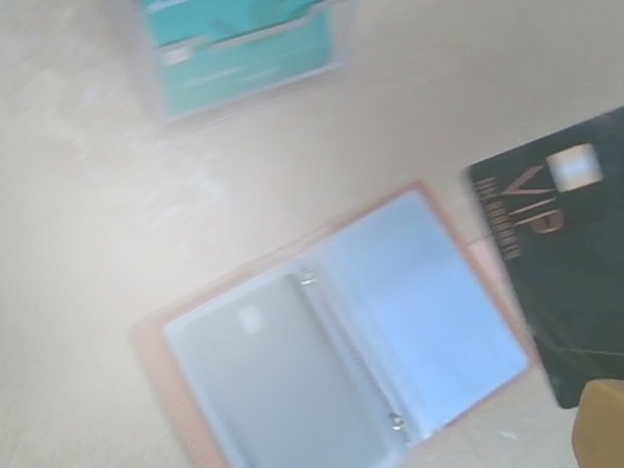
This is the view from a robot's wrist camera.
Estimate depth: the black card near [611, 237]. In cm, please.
15.5 cm
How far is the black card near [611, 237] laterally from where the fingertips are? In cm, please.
right by 8.9 cm
